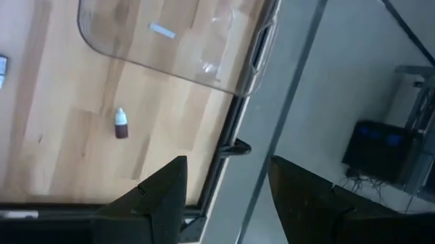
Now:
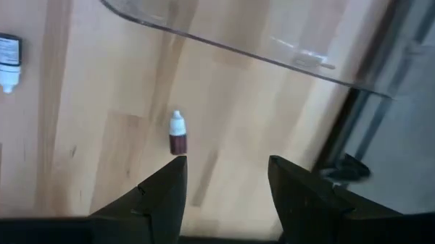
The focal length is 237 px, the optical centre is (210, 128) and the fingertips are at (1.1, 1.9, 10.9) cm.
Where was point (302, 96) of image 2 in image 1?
[204, 100]
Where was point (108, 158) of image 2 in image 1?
[67, 144]
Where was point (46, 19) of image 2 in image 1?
[26, 45]
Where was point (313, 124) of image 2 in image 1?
[213, 118]
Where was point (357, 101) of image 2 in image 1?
[237, 104]
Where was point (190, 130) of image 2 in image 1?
[129, 121]
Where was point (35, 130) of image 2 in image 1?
[10, 123]
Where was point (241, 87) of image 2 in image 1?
[163, 93]
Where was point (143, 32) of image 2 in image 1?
[96, 56]
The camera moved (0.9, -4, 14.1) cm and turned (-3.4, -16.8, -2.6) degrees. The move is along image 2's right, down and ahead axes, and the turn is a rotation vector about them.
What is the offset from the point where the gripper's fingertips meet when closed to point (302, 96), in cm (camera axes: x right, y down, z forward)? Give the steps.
Match in image 1: (204, 100)
Lens distortion: small
With the camera's turn undone = (204, 100) rotated by (3.4, 16.8, 2.6) degrees = (277, 86)
Parallax in x = 277 - 302 = -25 px
Pixels from centre = 277 - 210 = 67 px
Depth = (focal length * move right - pixels from centre * move ahead) / parallax = (237 * 0.9 - 67 * 14.1) / (-25) = (213.3 - 944.7) / (-25) = -731.4 / (-25) = 29.3 cm
Right of the camera = (x - centre x) * depth / focal length = (302 - 210) * 29.3 / 237 = 11.4 cm
Down from the camera = (y - centre y) * depth / focal length = (96 - 128) * 29.3 / 237 = -4.0 cm
Offset = (right, down, depth) - fingertips = (11.4, -4.0, 29.3) - (1.1, 1.9, 10.9) = (10.3, -5.9, 18.4) cm
Would closing now pinch that exact spot? no
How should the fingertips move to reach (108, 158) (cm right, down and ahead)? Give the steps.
Match in image 1: (67, 144)
Lens distortion: small
With the camera's turn undone = (67, 144) rotated by (3.4, 16.8, 2.6) degrees = (149, 125)
Parallax in x = 149 - 108 = 41 px
Pixels from centre = 149 - 210 = -61 px
Depth = (focal length * move right - pixels from centre * move ahead) / parallax = (237 * 0.9 - (-61) * 14.1) / 41 = (213.3 - (-860.1)) / 41 = 1073.4 / 41 = 26.2 cm
Right of the camera = (x - centre x) * depth / focal length = (108 - 210) * 26.2 / 237 = -11.3 cm
Down from the camera = (y - centre y) * depth / focal length = (158 - 128) * 26.2 / 237 = 3.3 cm
Offset = (right, down, depth) - fingertips = (-11.3, 3.3, 26.2) - (1.1, 1.9, 10.9) = (-12.4, 1.4, 15.3) cm
Would closing now pinch that exact spot? no
